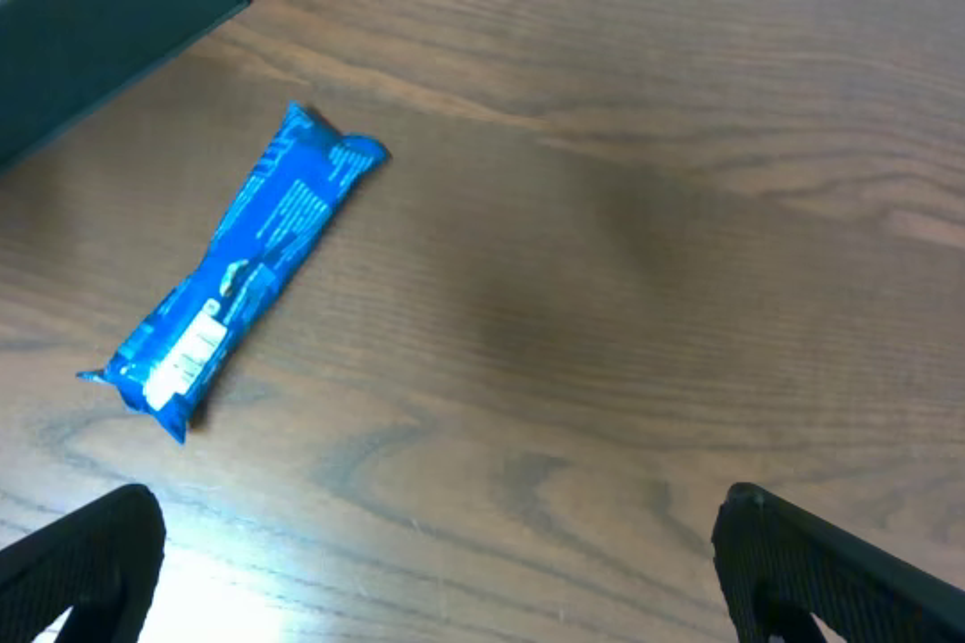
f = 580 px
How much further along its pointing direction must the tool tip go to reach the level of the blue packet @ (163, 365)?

To be level with the blue packet @ (163, 365), the gripper must still advance 16.1 cm.

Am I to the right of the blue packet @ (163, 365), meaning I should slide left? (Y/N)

Y

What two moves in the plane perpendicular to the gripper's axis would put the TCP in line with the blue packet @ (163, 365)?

To center the blue packet @ (163, 365) on the tool axis, the gripper moves 12.4 cm to the left and 5.9 cm down.

